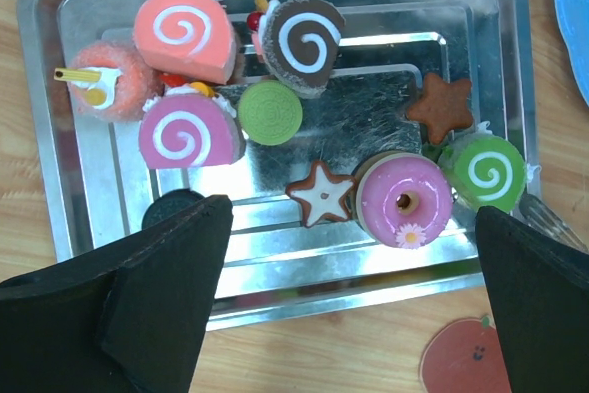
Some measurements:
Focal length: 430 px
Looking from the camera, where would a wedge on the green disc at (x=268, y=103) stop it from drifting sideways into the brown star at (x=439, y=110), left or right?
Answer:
Right
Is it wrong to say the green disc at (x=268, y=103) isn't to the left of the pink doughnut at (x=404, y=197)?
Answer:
Yes
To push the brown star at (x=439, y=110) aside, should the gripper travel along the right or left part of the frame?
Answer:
Right
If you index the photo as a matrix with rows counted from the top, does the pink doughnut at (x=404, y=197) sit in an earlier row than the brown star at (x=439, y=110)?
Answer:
No
